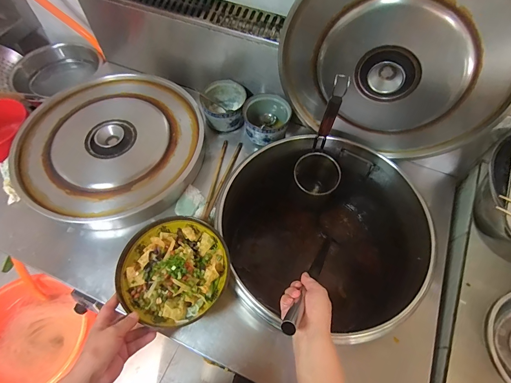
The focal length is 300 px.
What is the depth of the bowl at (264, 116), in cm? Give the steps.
Endpoints: (264, 93), (264, 145)
True span: about 14.1 cm
Span in pixels = 145 - 93 = 52 px
Depth = focal length * true span / span in pixels = 300 * 14.1 / 52 = 81.3 cm
